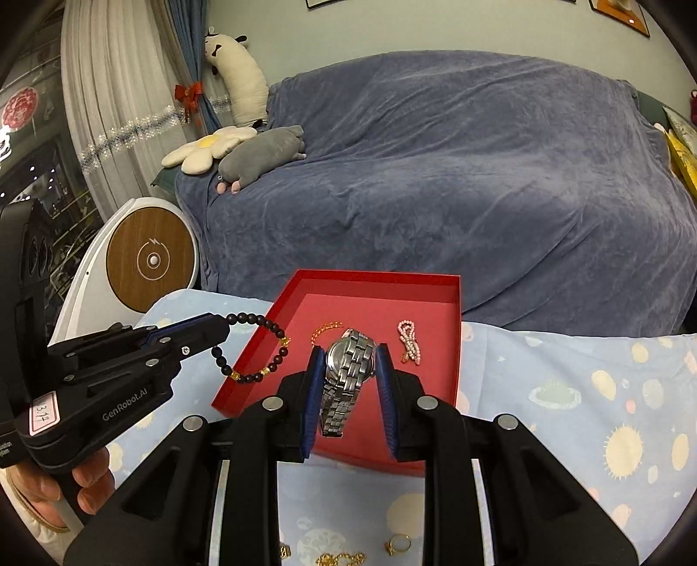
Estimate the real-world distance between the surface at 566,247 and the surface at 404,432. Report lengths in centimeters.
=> about 76.1 cm
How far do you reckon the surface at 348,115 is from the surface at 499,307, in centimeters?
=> about 104.3 cm
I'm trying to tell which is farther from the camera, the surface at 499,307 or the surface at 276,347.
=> the surface at 499,307
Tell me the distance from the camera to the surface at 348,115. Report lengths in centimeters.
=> about 108.8 cm
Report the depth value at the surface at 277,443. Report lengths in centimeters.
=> about 6.5 cm
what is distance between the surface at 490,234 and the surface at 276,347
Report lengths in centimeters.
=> about 59.1 cm
